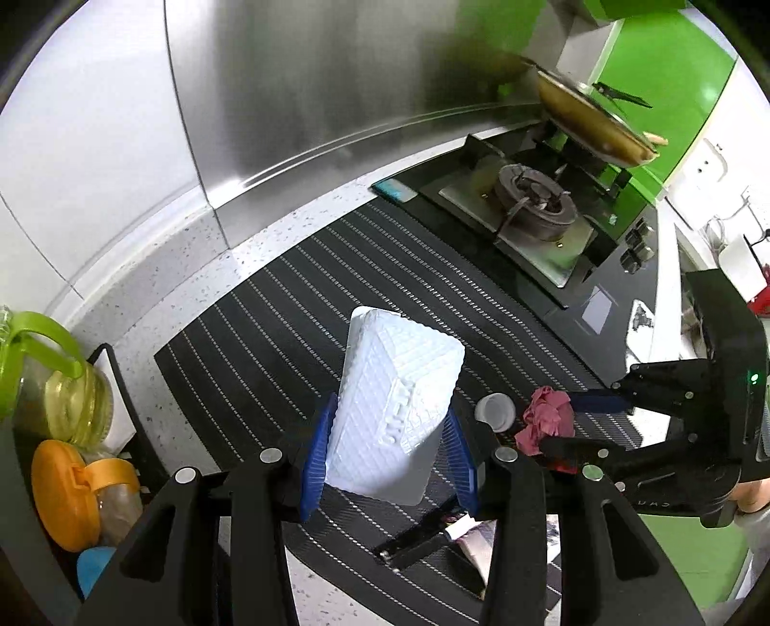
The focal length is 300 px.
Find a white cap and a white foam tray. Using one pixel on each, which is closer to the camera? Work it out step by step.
White cap: pixel (496, 411), depth ≈ 21.6 cm
White foam tray: pixel (395, 404), depth ≈ 9.7 cm
Depths: 9.7 < 21.6
Closer: white foam tray
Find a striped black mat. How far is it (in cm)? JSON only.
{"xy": [298, 299], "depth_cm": 25.4}
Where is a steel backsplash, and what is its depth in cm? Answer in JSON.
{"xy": [313, 86], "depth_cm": 20.5}
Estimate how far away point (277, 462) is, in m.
0.072
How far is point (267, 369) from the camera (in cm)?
22.2
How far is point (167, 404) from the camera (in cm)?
19.3
